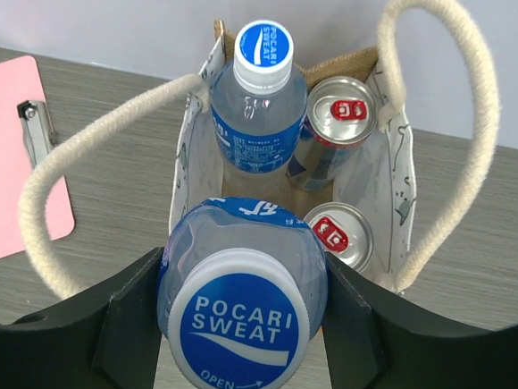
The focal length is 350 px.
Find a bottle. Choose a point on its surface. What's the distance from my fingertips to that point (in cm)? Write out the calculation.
Where the fingertips would meet: at (243, 256), depth ≈ 14.9 cm
Bottle: at (242, 277), depth ≈ 9.1 cm
Forward = object depth - fingertip depth = 9.1 - 14.9 = -5.8 cm
Right of the fingertips ≈ 0.1 cm
Down from the fingertips ≈ -0.2 cm
Distance = √(forward² + right² + down²) = √((-5.8)² + 0.1² + (-0.2)²) = 5.8 cm
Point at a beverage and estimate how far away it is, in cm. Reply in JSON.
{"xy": [341, 107], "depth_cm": 24.4}
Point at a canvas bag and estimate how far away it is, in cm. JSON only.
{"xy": [377, 182], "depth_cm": 26.1}
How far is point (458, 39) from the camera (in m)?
0.154
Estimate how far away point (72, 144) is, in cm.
14.1
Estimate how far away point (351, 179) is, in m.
0.318
